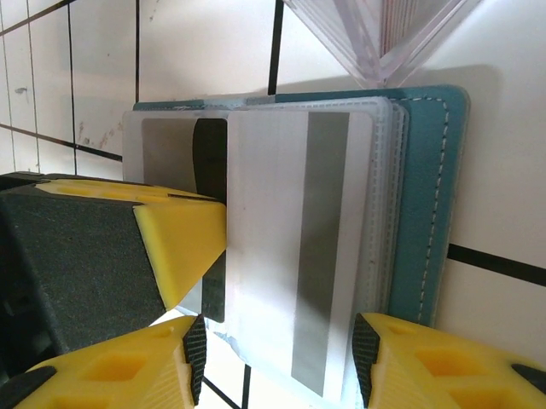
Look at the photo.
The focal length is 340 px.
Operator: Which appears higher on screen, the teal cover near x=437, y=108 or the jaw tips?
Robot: The teal cover near x=437, y=108 is higher in the picture.
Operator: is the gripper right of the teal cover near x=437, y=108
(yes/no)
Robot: no
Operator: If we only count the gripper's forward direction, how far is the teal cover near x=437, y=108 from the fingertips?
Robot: 15mm in the pointing direction.
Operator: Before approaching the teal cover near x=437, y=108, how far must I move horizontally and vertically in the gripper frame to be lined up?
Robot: The gripper should go 37mm to the right and 58mm up.
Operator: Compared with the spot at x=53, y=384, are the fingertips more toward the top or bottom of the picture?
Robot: The fingertips are closer to the top edge than the spot at x=53, y=384.
